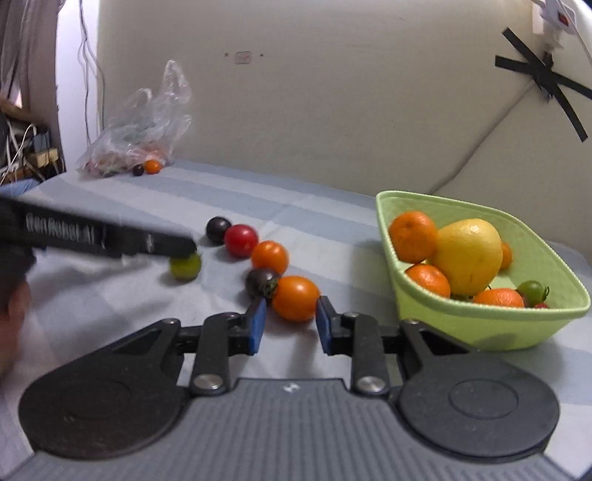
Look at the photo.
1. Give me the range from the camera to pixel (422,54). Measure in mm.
Roughly 292 millimetres.
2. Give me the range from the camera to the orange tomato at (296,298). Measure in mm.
Roughly 161 millimetres.
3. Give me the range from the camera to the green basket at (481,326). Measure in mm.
Roughly 116 millimetres.
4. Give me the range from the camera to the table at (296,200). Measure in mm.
Roughly 368 millimetres.
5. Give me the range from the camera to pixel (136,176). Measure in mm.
Roughly 458 millimetres.
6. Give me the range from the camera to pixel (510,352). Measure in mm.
Roughly 136 millimetres.
